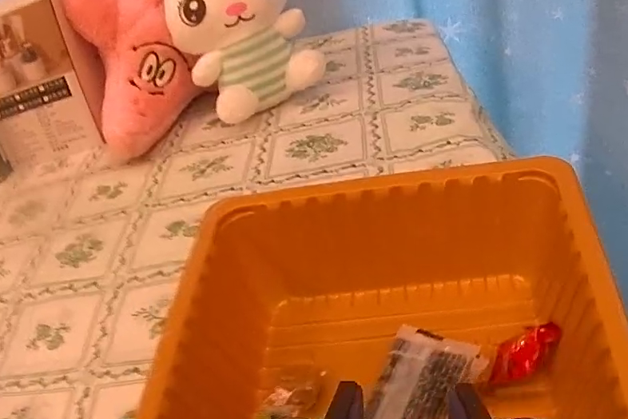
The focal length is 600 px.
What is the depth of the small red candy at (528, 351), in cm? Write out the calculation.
Real span ≈ 4.1 cm
Endpoints: (490, 373), (561, 333)
Span in the image = √((561 - 490)² + (373 - 333)²) = 81 px
Depth = focal length × real span / span in the image = 600 × 4.1 / 81 = 30.4 cm
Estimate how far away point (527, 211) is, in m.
0.34
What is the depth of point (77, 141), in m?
0.59
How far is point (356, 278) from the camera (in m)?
0.37
